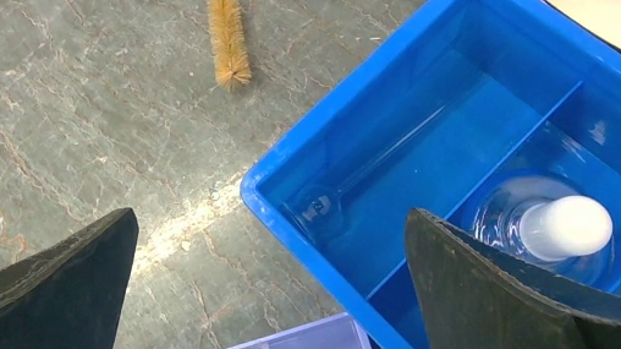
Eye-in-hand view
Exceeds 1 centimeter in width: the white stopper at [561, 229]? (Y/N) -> Y
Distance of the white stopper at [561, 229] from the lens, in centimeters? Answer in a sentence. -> The white stopper at [561, 229] has a depth from the camera of 21.2 centimeters.
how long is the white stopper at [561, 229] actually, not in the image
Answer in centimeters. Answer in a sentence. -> At its longest, the white stopper at [561, 229] measures roughly 4.3 centimeters.
